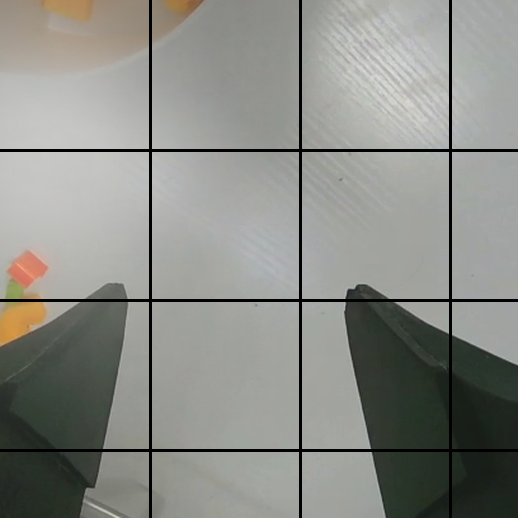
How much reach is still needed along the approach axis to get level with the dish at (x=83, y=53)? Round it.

About 3 in, forward only.

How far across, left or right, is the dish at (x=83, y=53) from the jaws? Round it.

For the dish at (x=83, y=53): 2 in to the left.

